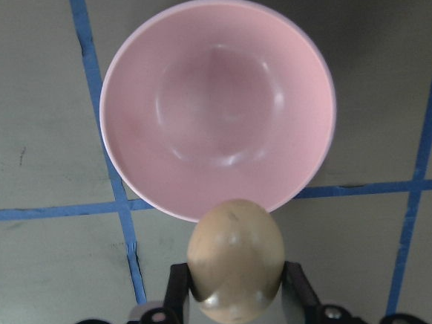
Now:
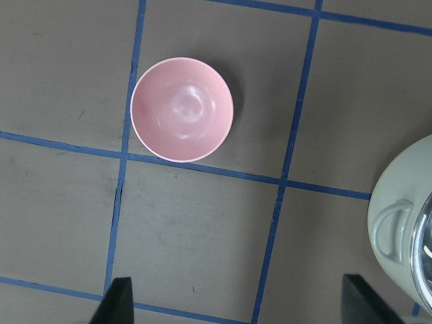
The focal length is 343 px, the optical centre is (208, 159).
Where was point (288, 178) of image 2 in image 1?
[426, 177]
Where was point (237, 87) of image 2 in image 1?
[310, 30]
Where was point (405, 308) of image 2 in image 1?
out of view
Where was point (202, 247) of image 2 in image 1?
hidden
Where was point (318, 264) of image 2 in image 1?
out of view
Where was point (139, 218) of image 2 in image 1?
hidden
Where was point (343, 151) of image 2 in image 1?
out of view
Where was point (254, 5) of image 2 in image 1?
out of view
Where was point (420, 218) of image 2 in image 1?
out of view
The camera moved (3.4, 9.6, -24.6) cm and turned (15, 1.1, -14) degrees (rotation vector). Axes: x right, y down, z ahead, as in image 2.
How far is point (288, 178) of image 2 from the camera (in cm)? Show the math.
Match in image 1: (426, 177)
Lens distortion: small
With the camera's turn undone = (426, 177) rotated by (-15, -1.1, 14) degrees = (409, 325)
Disparity in y = 325 - 178 = 147 px
Pixels from centre = 325 - 159 = 166 px
Depth = (focal length × move down - pixels from centre × move ahead) / disparity = (343 × 9.6 - 166 × (-24.6)) / 147 = (3292.8 - (-4083.6)) / 147 = 7376.4 / 147 = 50.2 cm
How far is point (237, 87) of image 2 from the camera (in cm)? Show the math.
Match in image 1: (310, 30)
Lens distortion: small
With the camera's turn undone = (310, 30) rotated by (-15, -1.1, 14) degrees = (314, 150)
Disparity in x = 314 - 237 = 77 px
Pixels from centre = 314 - 208 = 106 px
Depth = (focal length × move right - pixels from centre × move ahead) / disparity = (343 × 3.4 - 106 × (-24.6)) / 77 = (1166.2 - (-2607.6)) / 77 = 3773.8 / 77 = 49.0 cm
